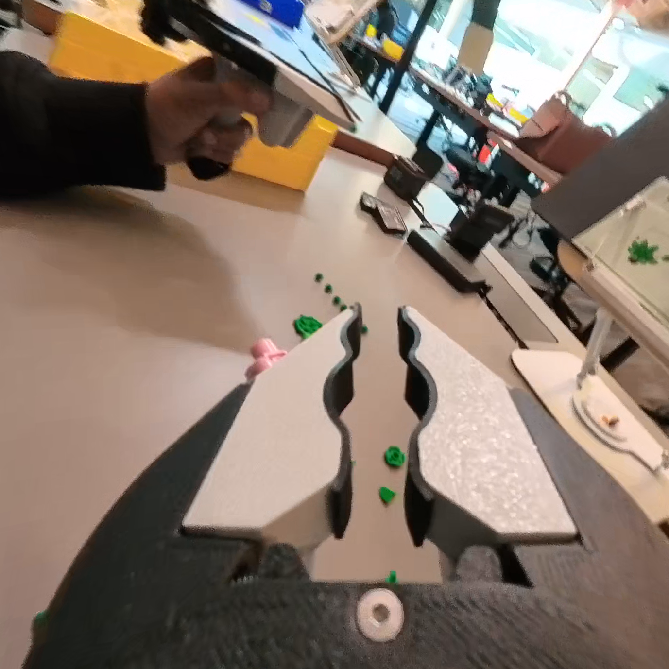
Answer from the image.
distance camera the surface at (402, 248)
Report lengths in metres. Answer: 0.57 metres.
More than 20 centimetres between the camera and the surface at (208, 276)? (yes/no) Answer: Yes.
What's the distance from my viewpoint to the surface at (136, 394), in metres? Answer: 0.25 metres.
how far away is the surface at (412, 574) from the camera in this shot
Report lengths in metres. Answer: 0.23 metres.
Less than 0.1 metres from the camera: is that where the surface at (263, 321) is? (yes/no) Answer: No.
